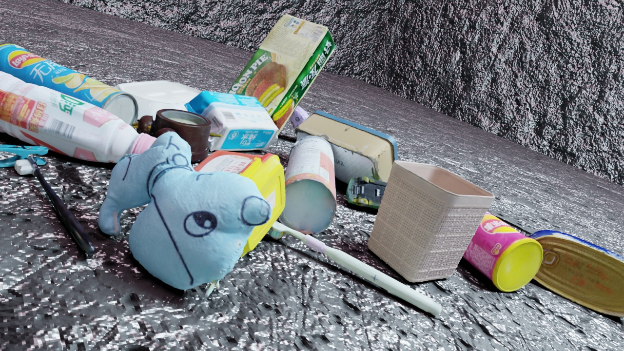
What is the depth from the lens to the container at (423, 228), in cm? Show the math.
Opposite edges: (448, 170), (395, 271)
Actual size parallel to the image plane ~ 12.9 cm
Size in pixels = sqrt((448 - 395)**2 + (271 - 170)**2) = 114 px
Focal length ~ 450 px
Distance from the camera = focal length * actual size / size in pixels = 450 * 12.9 / 114 = 50.9 cm
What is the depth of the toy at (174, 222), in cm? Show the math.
Opposite edges: (115, 164), (241, 256)
Actual size parallel to the image plane ~ 12.7 cm
Size in pixels = sqrt((241 - 115)**2 + (256 - 164)**2) = 156 px
Distance from the camera = focal length * actual size / size in pixels = 450 * 12.7 / 156 = 36.6 cm
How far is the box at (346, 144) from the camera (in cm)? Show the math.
Opposite edges: (296, 125), (395, 159)
Actual size parallel to the image plane ~ 17.0 cm
Size in pixels = sqrt((395 - 296)**2 + (159 - 125)**2) = 105 px
Distance from the camera = focal length * actual size / size in pixels = 450 * 17.0 / 105 = 72.9 cm
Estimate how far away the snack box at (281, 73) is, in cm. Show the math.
Opposite edges: (327, 27), (267, 112)
Actual size parallel to the image plane ~ 20.0 cm
Size in pixels = sqrt((327 - 267)**2 + (112 - 27)**2) = 104 px
Distance from the camera = focal length * actual size / size in pixels = 450 * 20.0 / 104 = 86.5 cm
